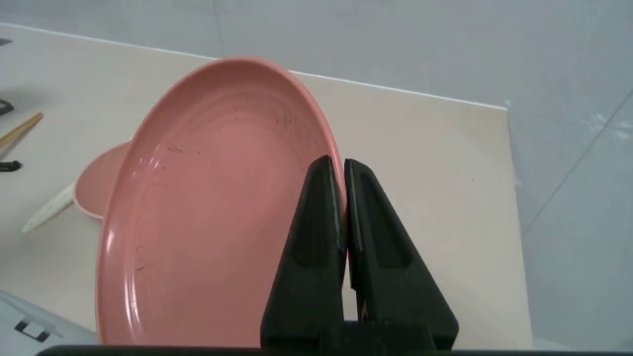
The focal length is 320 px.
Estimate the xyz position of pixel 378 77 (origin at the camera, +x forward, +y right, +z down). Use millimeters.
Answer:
(623, 122, -193)

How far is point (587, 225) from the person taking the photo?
0.66 metres

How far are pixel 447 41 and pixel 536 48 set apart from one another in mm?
133

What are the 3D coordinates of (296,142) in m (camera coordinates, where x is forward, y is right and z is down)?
(0.143, -0.008, -0.015)

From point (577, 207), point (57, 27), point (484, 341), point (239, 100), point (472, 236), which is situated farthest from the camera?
point (57, 27)

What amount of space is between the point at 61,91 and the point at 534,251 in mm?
1126

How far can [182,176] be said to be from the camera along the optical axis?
0.597ft

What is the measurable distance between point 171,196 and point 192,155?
1.03 inches

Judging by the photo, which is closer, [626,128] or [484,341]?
[484,341]

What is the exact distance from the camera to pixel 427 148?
551mm

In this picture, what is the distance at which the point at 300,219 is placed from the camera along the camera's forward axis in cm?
9.2

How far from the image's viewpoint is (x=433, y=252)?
0.41m

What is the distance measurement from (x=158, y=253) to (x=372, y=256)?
0.463 ft

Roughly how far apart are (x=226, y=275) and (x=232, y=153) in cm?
6.1

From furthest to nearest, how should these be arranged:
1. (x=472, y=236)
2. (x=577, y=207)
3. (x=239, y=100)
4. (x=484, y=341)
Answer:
(x=577, y=207), (x=472, y=236), (x=484, y=341), (x=239, y=100)

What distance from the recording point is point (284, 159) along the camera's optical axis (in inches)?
5.83

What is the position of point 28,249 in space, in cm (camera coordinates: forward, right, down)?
(38.9, -34.7, 8.7)

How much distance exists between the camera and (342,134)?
57.5 cm

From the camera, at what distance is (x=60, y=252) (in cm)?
38.7

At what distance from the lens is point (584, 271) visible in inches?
29.20

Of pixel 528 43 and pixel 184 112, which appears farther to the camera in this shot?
pixel 528 43

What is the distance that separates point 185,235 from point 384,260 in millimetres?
127

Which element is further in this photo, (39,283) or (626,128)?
(626,128)
